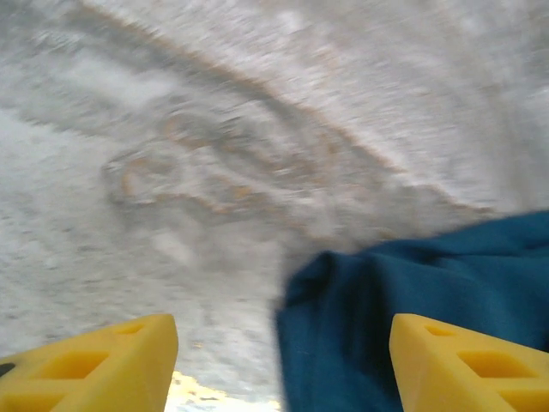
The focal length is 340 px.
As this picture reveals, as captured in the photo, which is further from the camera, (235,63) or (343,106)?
(343,106)

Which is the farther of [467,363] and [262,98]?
[262,98]

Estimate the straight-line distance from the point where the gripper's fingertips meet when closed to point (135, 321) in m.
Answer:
0.039

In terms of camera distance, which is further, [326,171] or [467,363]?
[326,171]

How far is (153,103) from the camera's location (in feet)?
0.423

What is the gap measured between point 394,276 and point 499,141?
14.9cm

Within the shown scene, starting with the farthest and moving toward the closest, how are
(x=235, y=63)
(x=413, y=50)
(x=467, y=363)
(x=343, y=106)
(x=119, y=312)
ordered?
(x=413, y=50) → (x=343, y=106) → (x=235, y=63) → (x=119, y=312) → (x=467, y=363)

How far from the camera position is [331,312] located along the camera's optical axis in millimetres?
143

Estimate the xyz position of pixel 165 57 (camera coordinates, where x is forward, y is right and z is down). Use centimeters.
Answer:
(13.2, -4.4, -5.9)

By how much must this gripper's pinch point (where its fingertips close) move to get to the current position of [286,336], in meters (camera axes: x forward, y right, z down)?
(0.051, 0.002, 0.021)

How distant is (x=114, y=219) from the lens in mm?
121

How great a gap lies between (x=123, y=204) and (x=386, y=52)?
0.503ft

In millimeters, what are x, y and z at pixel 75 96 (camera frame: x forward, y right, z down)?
(118, -72, -39)

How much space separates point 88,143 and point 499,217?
234 mm

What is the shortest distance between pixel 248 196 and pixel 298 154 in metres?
0.032

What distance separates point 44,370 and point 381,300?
0.113 meters

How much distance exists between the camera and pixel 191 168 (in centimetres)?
13.4

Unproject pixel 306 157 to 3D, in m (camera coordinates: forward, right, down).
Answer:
(0.157, 0.013, -0.023)

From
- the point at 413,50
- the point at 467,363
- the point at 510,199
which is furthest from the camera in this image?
the point at 510,199

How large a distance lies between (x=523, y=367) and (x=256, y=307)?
0.321 ft

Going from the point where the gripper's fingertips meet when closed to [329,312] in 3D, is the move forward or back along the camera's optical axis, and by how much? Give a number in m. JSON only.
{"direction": "forward", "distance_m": 0.051}

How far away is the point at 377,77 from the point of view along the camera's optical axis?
17.8 centimetres

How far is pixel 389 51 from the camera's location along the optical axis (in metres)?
0.182

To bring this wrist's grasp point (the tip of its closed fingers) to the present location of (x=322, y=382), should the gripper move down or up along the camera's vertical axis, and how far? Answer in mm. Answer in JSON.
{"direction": "down", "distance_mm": 40}

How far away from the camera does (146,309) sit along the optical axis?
0.125 m

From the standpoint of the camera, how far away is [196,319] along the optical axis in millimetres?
132

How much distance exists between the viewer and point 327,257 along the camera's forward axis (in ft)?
0.479
